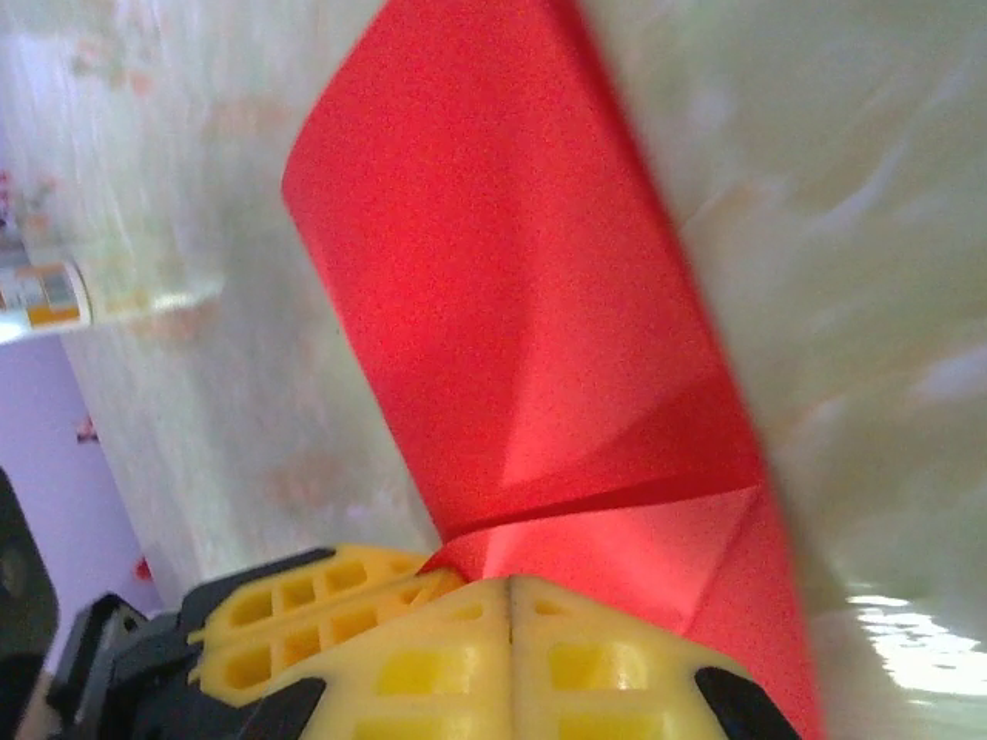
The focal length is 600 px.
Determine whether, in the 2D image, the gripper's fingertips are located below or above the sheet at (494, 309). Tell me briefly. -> In the 2D image, the gripper's fingertips are below the sheet at (494, 309).
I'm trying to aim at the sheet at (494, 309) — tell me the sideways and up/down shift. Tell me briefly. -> That's 3 mm to the left and 32 mm up.
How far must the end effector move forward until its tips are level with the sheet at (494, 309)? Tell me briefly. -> Still 49 mm.
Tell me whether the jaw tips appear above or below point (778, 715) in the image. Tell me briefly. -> In the image, the jaw tips are above point (778, 715).
